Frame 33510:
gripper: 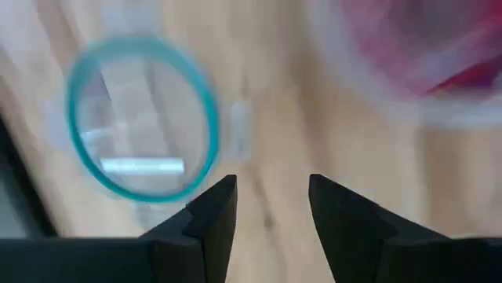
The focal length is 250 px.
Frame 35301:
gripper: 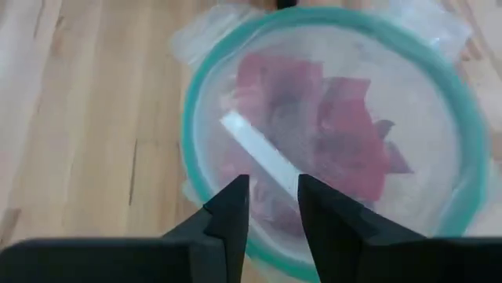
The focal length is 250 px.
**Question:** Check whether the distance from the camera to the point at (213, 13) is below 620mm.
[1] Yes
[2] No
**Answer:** 1

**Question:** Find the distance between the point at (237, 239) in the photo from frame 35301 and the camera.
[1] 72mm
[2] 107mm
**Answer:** 1

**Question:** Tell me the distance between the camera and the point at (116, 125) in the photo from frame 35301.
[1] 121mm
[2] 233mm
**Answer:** 2

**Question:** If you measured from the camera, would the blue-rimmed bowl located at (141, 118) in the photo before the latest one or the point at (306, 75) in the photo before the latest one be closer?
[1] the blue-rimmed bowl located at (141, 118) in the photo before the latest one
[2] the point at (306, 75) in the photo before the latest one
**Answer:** 2

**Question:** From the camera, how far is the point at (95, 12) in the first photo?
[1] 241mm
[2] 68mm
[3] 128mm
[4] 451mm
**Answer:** 1

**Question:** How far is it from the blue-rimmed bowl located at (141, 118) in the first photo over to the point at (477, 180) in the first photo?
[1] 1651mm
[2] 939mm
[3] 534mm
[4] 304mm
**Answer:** 4

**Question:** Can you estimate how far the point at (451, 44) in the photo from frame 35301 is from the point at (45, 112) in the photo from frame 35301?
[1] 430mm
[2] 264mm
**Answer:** 1

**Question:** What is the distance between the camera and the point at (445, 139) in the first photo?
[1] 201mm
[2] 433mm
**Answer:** 1

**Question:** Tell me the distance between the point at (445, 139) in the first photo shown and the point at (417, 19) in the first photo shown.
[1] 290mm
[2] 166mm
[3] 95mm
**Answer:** 3

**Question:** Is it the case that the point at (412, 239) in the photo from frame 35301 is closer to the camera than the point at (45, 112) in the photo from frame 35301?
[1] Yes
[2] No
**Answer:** 1

